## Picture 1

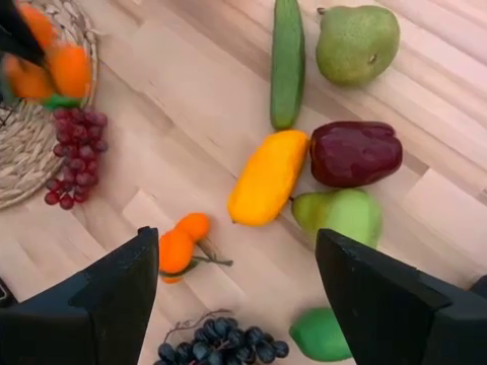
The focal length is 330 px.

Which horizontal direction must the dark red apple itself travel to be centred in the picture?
left
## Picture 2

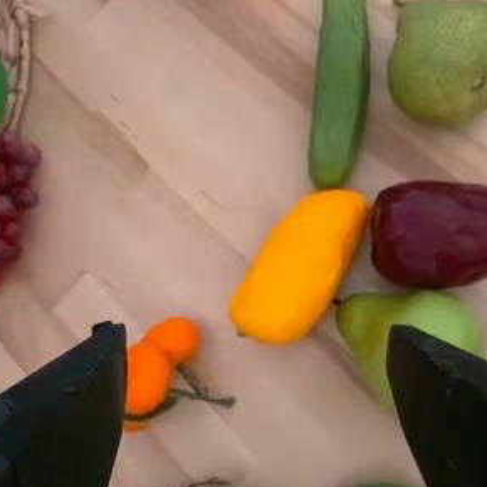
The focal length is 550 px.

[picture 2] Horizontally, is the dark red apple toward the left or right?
right
